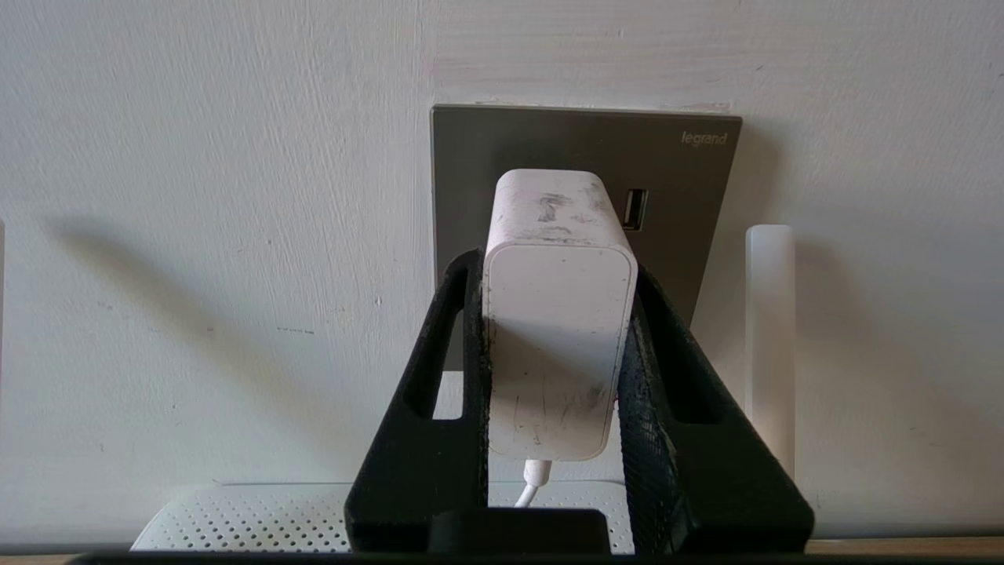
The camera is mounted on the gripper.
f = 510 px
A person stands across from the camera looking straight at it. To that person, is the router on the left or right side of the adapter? Right.
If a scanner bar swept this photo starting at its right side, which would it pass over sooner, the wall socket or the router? The wall socket.
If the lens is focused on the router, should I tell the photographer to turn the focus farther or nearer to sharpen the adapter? Nearer.
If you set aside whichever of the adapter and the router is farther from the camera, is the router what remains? No.
